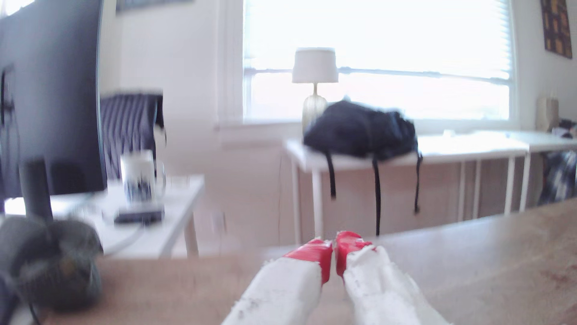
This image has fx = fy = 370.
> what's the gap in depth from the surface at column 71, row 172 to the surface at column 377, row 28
1.38 m
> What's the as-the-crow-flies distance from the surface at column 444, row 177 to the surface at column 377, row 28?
1.02 m
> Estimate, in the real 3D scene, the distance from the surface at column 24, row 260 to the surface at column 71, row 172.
0.29 m
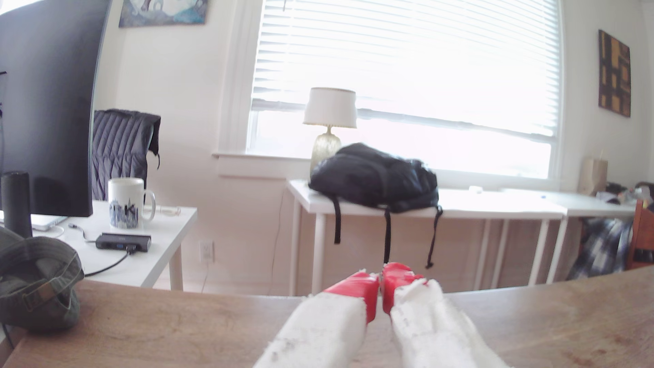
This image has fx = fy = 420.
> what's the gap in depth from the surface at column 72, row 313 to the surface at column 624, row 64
1.95 m
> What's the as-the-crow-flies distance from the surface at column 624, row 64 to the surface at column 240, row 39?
2.68 m
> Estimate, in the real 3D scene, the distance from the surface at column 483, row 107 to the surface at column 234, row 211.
1.43 m
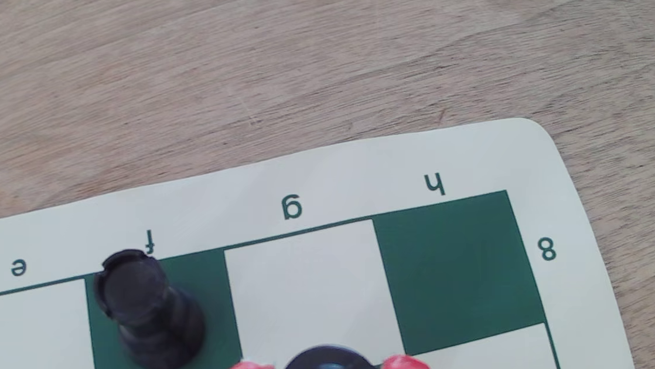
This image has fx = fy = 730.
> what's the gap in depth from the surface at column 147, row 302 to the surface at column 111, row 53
0.07 m
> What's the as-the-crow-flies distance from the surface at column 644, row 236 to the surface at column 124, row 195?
0.14 m
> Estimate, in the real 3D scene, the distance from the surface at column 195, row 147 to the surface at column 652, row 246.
0.13 m
